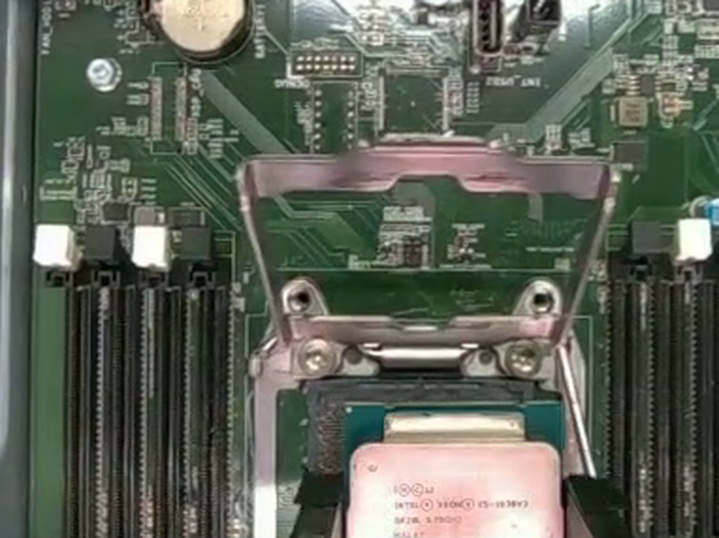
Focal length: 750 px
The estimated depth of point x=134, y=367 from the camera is 17.8 centimetres.
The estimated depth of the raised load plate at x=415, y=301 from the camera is 17.6 centimetres.
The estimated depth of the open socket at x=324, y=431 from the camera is 16.6 centimetres.
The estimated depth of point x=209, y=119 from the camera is 17.7 centimetres.
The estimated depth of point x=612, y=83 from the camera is 17.1 centimetres.
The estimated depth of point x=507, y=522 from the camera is 15.2 centimetres.
